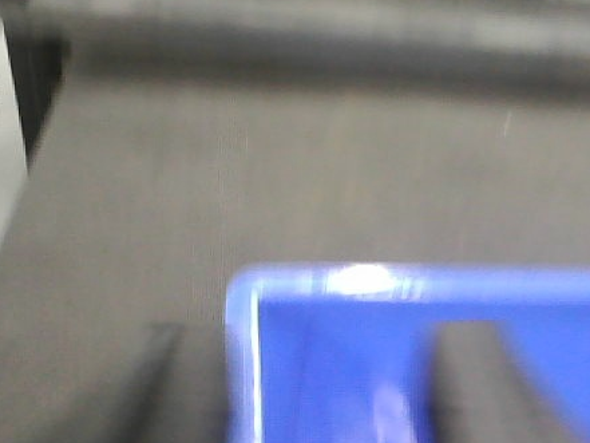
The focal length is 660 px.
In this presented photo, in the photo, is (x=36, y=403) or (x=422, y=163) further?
(x=422, y=163)

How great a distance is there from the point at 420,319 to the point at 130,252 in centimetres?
33.9

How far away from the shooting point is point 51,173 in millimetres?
721

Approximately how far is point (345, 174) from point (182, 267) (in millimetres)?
221

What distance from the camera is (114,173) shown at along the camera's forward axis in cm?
72.8

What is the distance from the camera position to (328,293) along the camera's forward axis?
0.382 metres

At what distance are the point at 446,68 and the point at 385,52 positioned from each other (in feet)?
0.291

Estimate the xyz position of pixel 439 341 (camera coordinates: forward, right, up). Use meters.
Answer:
(0.095, 0.021, -0.017)

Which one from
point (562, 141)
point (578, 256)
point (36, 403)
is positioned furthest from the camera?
point (562, 141)

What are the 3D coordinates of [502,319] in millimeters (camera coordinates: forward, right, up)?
(381, 119, -56)

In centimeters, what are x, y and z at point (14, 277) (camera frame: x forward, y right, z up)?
(60.7, -25.0, -4.9)

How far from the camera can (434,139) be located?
0.803 meters

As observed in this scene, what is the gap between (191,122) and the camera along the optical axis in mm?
808

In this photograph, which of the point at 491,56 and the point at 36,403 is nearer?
the point at 36,403

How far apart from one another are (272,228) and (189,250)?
0.086 metres

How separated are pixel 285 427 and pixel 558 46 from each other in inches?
25.84

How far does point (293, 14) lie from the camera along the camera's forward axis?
0.897m

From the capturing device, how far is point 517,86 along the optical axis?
2.941ft

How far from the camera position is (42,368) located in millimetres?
538

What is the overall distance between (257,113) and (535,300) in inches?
20.33

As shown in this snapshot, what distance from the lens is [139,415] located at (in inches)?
3.35

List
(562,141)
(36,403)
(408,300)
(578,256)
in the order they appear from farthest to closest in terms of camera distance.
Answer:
(562,141) > (578,256) > (36,403) > (408,300)

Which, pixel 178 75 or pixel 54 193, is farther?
pixel 178 75
